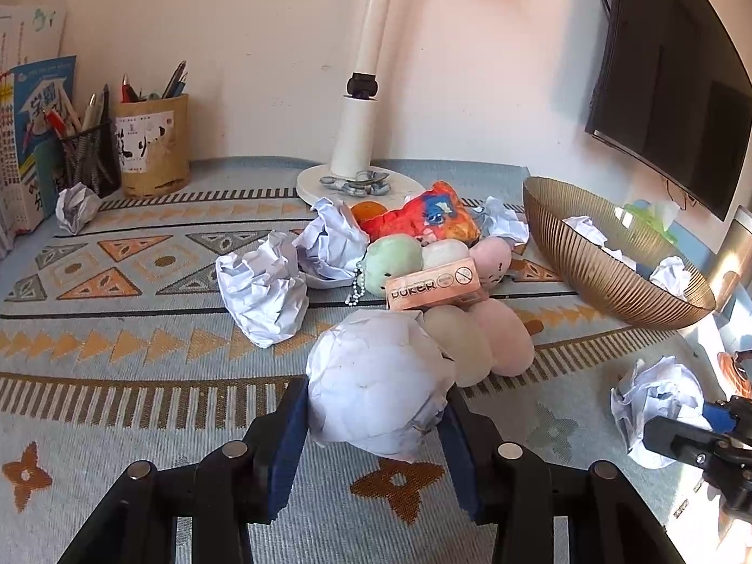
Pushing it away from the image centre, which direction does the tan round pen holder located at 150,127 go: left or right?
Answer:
Left.
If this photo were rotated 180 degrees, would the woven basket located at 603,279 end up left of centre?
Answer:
Yes.
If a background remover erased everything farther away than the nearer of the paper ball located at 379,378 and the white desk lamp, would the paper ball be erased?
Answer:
No.
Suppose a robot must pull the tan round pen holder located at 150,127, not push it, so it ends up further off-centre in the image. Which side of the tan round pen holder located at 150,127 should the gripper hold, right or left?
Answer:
Left.
